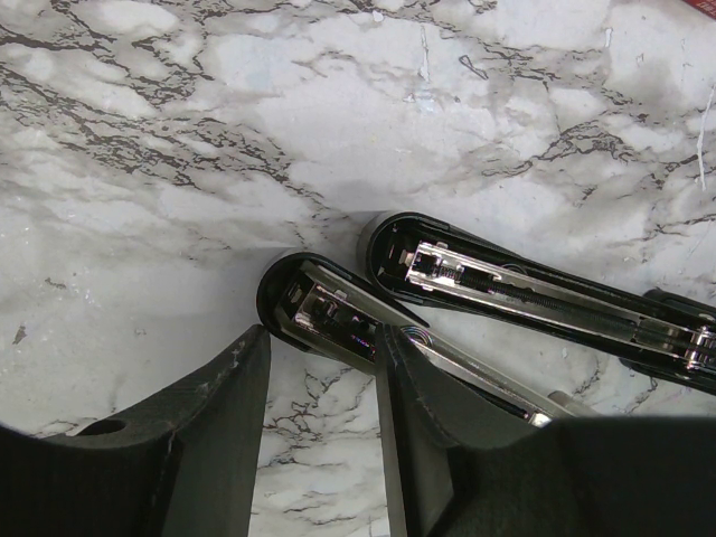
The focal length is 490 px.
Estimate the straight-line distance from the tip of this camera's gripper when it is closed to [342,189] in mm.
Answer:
50

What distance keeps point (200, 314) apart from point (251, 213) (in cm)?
3.8

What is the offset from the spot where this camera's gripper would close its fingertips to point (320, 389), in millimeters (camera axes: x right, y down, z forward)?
(-4, 24, 29)

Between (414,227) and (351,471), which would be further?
(351,471)

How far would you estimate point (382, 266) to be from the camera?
14.6cm

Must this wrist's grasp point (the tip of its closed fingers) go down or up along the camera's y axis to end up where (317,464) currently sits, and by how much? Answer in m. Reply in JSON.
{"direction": "down", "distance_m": 0.055}

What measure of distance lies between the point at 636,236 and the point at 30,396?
233 millimetres

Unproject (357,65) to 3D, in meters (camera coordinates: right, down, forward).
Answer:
(0.000, -0.066, 0.157)

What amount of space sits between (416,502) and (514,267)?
0.334ft

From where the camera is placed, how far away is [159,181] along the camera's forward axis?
0.148m

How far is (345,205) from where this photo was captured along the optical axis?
0.166m

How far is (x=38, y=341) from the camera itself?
14.7 centimetres

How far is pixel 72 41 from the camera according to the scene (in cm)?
13.4

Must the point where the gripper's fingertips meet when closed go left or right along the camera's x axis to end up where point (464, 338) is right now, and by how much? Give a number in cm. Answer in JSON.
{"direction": "right", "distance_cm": 5.2}

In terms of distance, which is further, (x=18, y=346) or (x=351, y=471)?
(x=351, y=471)

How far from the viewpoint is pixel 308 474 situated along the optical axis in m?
0.184

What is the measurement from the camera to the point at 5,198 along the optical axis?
0.137 metres

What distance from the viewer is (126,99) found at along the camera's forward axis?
0.141m

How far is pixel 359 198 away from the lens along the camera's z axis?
16.7cm

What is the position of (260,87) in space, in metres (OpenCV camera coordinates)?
(-0.031, -0.056, 0.150)

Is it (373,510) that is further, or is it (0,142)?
(373,510)

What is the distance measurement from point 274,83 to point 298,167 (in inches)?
1.05

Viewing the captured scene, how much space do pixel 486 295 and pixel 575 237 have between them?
2.45 inches

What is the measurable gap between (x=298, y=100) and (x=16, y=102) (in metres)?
0.080

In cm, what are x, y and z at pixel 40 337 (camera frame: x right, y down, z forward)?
(-9.9, 2.1, 14.7)
